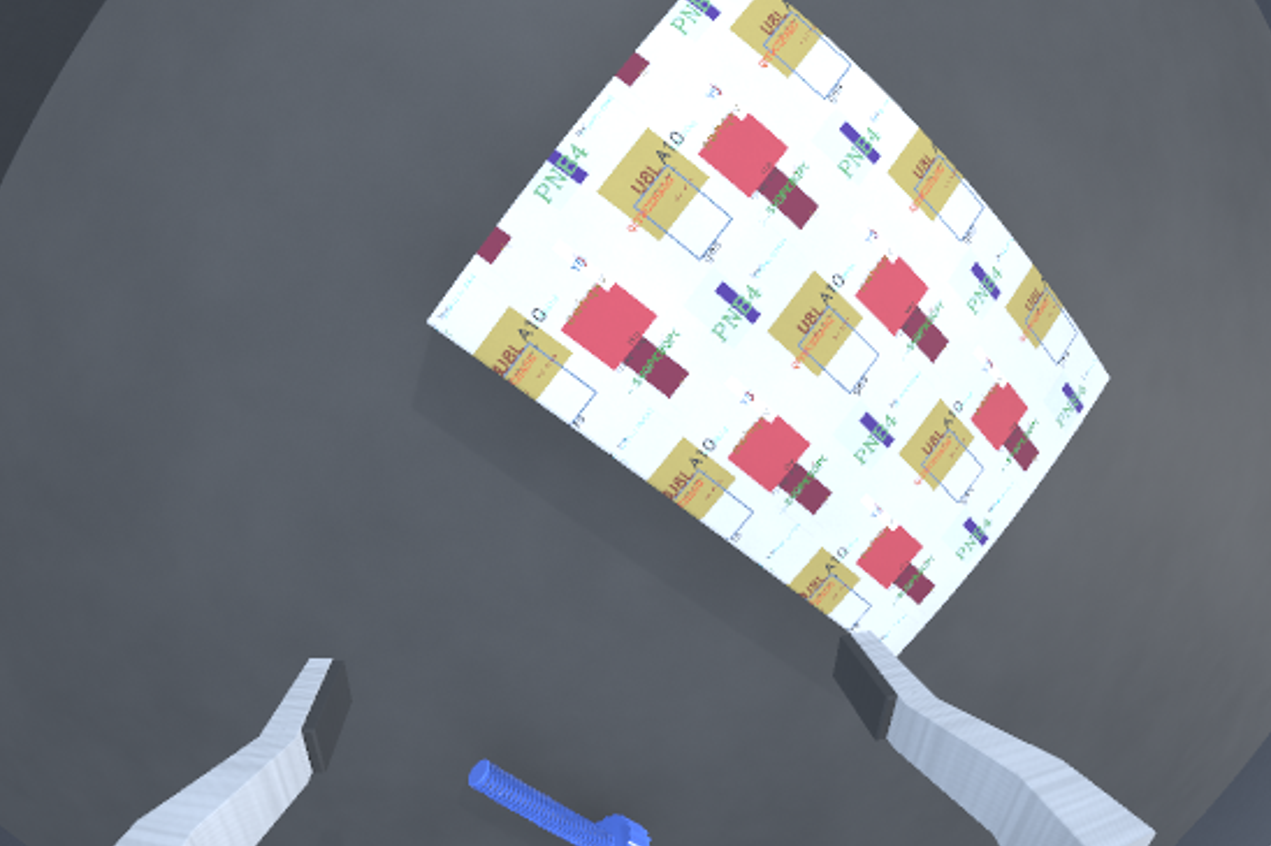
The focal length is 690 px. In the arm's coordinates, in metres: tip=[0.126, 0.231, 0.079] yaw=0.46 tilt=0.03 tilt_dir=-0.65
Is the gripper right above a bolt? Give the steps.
Bolt: pixel (604, 844)
Where the gripper would land: (566, 495)
Error right in the image ≈ 0.012 m
Error up in the image ≈ -0.141 m
Image right, in the arm's axes = (cos(yaw), sin(yaw)) = (cos(0.46), sin(0.46)) = (0.896, 0.444)
Image up, in the arm's axes = (-sin(yaw), cos(yaw)) = (-0.444, 0.896)
Move = error right × image right + error up × image up = 0.012 × (0.896, 0.444) + (-0.141) × (-0.444, 0.896) = (0.073, -0.121) m
Goal = tip + move = (0.126, 0.231) + (0.073, -0.121) = (0.199, 0.110) m
Length of the move = √(0.073² + (-0.121)²) = 0.141 m
Lined up (within 0.02 m)? 0.141 ≥ 0.02, so no
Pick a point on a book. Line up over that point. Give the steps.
Book: pixel (782, 311)
Where the gripper would land: (566, 495)
Error right in the image ≈ 0.059 m
Error up in the image ≈ 0.058 m
Image right, in the arm's axes = (cos(yaw), sin(yaw)) = (cos(0.46), sin(0.46)) = (0.896, 0.444)
Image up, in the arm's axes = (-sin(yaw), cos(yaw)) = (-0.444, 0.896)
Move = error right × image right + error up × image up = 0.059 × (0.896, 0.444) + 0.058 × (-0.444, 0.896) = (0.027, 0.078) m
Goal = tip + move = (0.126, 0.231) + (0.027, 0.078) = (0.153, 0.309) m
Length of the move = √(0.027² + 0.078²) = 0.083 m
Lined up before moving (within 0.02 m)? 0.083 ≥ 0.02, so no
